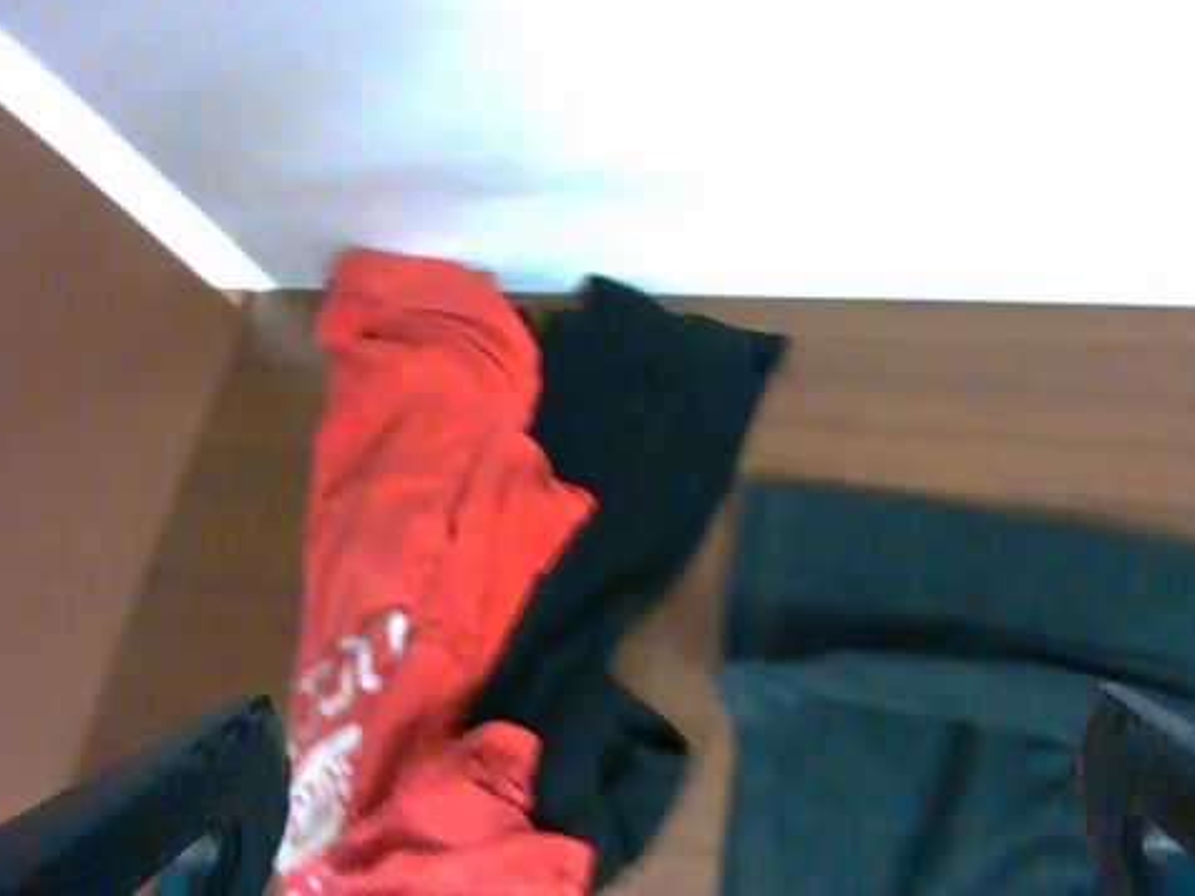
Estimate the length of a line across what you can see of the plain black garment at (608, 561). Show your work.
Real size: about 36.0 cm
Endpoints: (546, 828), (667, 314)
Size in pixels = sqrt((667 - 546)^2 + (828 - 314)^2) = 528 px
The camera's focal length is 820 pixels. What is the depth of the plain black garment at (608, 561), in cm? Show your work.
Depth = focal length * real size / size in pixels = 820 * 36.0 / 528 = 55.9 cm
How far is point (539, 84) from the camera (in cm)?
46.1
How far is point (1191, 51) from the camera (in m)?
0.391
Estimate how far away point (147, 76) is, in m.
0.493
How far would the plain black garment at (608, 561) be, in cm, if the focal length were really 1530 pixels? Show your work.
Depth = focal length * real size / size in pixels = 1530 * 36.0 / 528 = 104.3 cm
